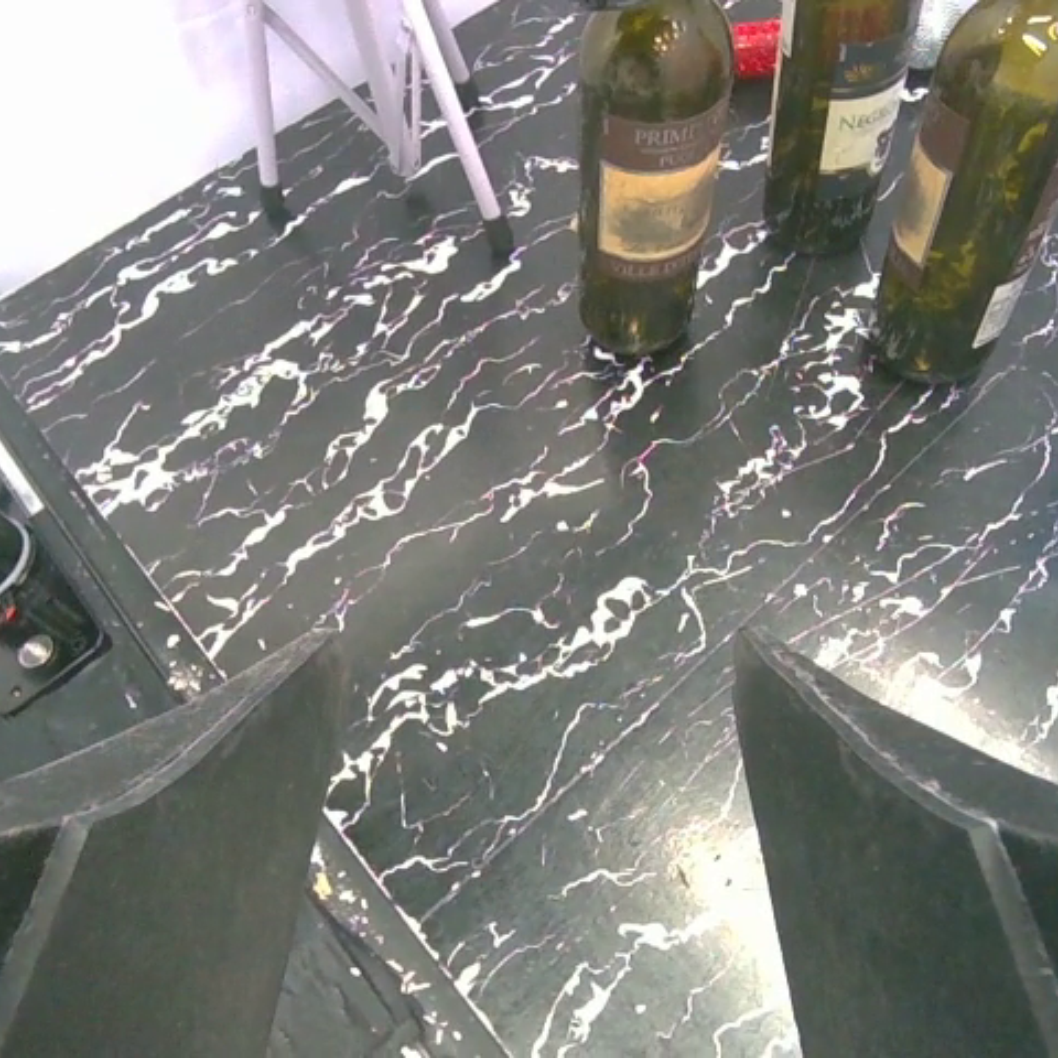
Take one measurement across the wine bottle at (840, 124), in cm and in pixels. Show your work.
True size ≈ 7.0 cm
Opposite edges: (773, 117), (891, 130)
Size in the image = √((891 − 773)² + (130 − 117)²) = 119 px
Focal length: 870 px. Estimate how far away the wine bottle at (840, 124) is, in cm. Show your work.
Depth = focal length × true size ÷ size in the image = 870 × 7.0 ÷ 119 = 51.2 cm
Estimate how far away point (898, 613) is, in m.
0.446
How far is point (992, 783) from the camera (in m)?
0.083
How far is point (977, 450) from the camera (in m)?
0.492
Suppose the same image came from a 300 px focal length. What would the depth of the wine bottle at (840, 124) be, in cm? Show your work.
Depth = focal length × true size ÷ size in the image = 300 × 7.0 ÷ 119 = 17.6 cm
